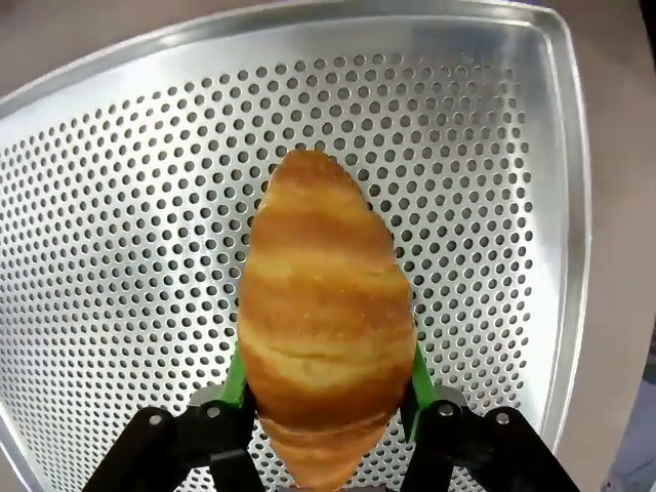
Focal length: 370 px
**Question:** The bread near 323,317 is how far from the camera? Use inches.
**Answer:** I'd estimate 4 in.

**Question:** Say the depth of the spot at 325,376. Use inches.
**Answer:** Roughly 4 in.

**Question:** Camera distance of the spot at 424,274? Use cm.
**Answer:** It's roughly 16 cm from the lens.

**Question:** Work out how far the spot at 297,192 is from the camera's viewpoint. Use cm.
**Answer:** About 11 cm.

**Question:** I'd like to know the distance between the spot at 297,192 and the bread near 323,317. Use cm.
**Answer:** Close to 4 cm.

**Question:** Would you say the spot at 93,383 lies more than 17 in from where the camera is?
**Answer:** Nope

